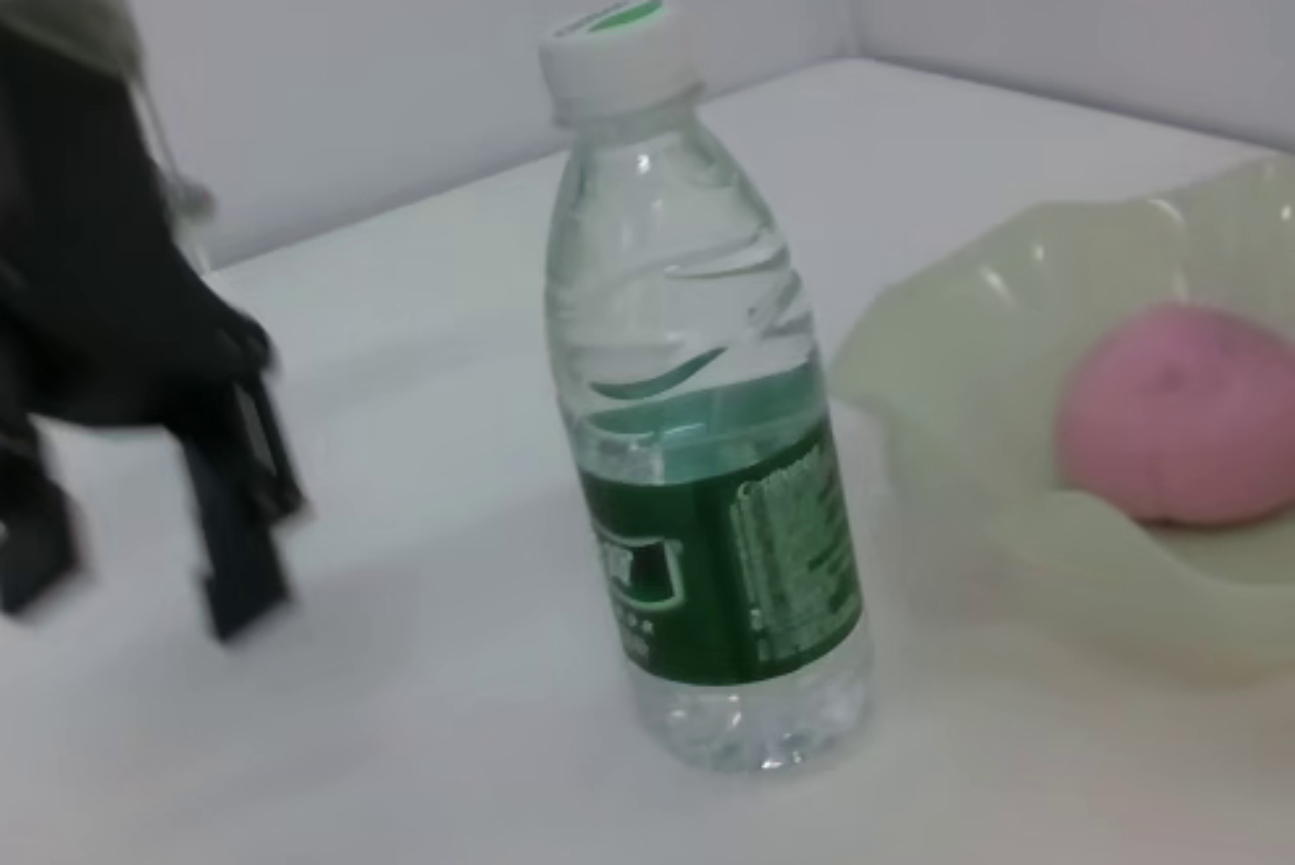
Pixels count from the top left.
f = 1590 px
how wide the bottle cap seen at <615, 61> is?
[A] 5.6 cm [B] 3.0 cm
B
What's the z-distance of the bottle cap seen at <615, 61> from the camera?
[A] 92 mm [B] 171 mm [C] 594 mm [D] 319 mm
D
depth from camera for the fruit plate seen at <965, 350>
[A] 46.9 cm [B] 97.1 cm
A
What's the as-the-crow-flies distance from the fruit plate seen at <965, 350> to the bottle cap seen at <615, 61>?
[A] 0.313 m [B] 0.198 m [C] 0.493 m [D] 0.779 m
B
